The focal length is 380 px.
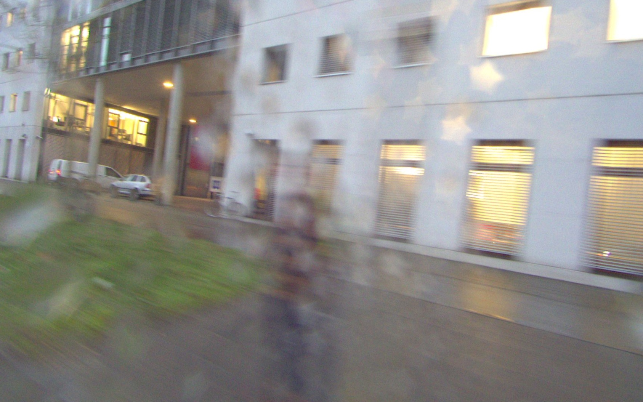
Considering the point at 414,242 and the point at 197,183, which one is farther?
the point at 197,183

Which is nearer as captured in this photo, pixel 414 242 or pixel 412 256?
pixel 412 256

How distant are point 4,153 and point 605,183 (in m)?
38.1

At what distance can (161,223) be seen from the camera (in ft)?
36.6

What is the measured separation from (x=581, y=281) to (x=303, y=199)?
8.81m

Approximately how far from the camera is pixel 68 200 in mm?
9207

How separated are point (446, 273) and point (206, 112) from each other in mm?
26657

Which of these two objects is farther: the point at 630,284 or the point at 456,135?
the point at 456,135

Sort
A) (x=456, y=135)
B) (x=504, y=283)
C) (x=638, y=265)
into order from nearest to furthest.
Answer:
(x=504, y=283) → (x=638, y=265) → (x=456, y=135)

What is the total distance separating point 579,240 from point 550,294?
2325 millimetres

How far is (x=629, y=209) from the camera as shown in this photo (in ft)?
28.7

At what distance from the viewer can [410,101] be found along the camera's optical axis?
2.16 meters

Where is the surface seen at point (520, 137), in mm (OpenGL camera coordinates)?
(4992, 1537, -9614)

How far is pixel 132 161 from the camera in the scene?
110 ft

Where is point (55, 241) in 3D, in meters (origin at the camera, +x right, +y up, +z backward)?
(-4.87, -0.72, -6.71)

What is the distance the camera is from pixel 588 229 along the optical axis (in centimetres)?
875

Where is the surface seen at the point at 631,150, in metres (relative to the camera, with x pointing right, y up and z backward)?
(6.91, 1.07, -8.63)

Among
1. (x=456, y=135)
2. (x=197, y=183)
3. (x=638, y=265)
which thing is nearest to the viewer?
(x=638, y=265)

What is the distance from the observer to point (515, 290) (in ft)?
24.0

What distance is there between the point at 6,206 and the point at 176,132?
28.5 ft

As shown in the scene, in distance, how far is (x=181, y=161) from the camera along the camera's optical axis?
3790cm

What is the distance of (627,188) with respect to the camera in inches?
337

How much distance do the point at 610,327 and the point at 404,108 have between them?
16.9ft
